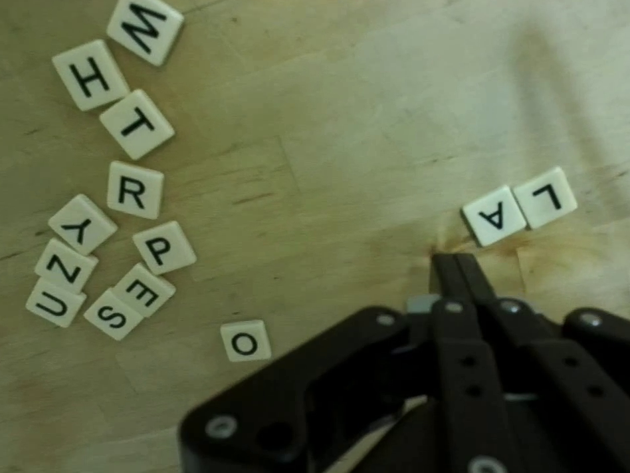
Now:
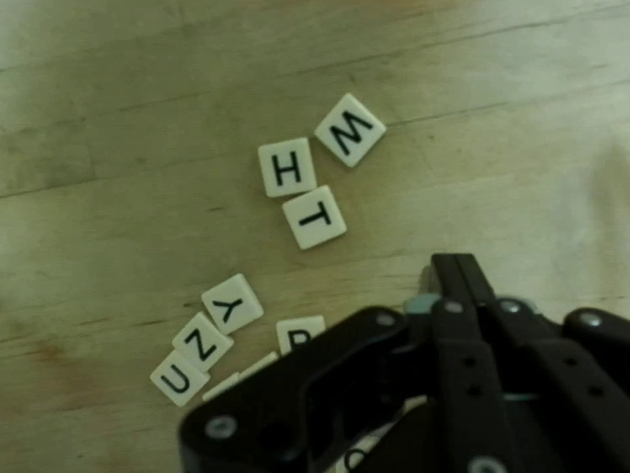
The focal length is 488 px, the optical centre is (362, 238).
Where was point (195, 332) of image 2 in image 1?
[54, 258]
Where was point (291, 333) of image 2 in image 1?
[149, 243]
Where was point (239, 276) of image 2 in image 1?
[80, 196]
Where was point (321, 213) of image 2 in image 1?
[142, 120]
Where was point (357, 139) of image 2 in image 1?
[155, 33]
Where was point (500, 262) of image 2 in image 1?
[332, 141]
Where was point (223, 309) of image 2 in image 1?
[74, 231]
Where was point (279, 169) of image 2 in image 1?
[82, 80]
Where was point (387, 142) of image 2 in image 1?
[189, 31]
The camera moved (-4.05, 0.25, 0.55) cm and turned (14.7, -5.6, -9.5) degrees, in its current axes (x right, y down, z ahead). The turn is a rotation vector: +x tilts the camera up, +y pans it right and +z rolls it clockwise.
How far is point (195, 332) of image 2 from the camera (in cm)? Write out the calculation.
In image 1: (54, 258)
Lens distortion: small
Corrected for the turn = (54, 258) rotated by (-14.7, 5.6, 9.5) degrees = (100, 335)
Shift in x = 100 − 195 = -95 px
Pixels from centre = 100 − 362 = -262 px
Depth = (focal length × move right − pixels from centre × move ahead) / shift = (488 × (-4.05) − (-262) × 0.55) / (-95) = (-1976.4 − (-144.1)) / (-95) = -1832.3 / (-95) = 19.3 cm
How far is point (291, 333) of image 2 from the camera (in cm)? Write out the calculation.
In image 1: (149, 243)
Lens distortion: small
Corrected for the turn = (149, 243) rotated by (-14.7, 5.6, 9.5) degrees = (191, 337)
Shift in x = 191 − 291 = -100 px
Pixels from centre = 191 − 362 = -171 px
Depth = (focal length × move right − pixels from centre × move ahead) / shift = (488 × (-4.05) − (-171) × 0.55) / (-100) = (-1976.4 − (-94.05)) / (-100) = -1882.35 / (-100) = 18.8 cm
